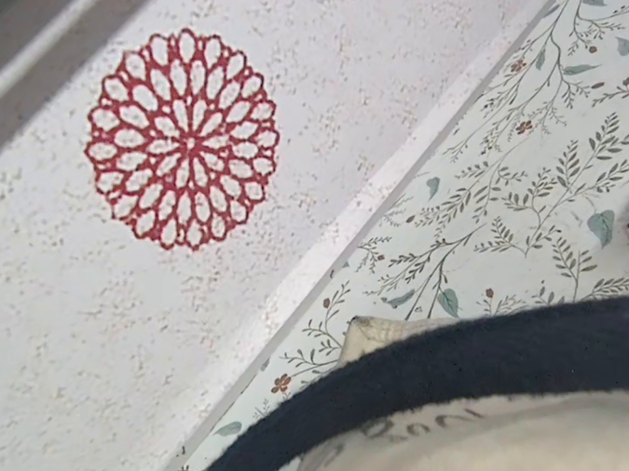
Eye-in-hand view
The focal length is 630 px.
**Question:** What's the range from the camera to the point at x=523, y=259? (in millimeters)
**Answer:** The z-distance from the camera to the point at x=523, y=259 is 463 millimeters.

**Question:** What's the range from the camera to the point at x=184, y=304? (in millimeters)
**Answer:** The z-distance from the camera to the point at x=184, y=304 is 547 millimeters.

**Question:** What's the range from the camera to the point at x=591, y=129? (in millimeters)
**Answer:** The z-distance from the camera to the point at x=591, y=129 is 506 millimeters.

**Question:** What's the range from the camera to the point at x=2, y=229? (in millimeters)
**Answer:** The z-distance from the camera to the point at x=2, y=229 is 458 millimeters.

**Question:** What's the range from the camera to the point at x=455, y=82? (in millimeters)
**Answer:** The z-distance from the camera to the point at x=455, y=82 is 646 millimeters.

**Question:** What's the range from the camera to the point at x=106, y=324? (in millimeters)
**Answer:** The z-distance from the camera to the point at x=106, y=324 is 515 millimeters.

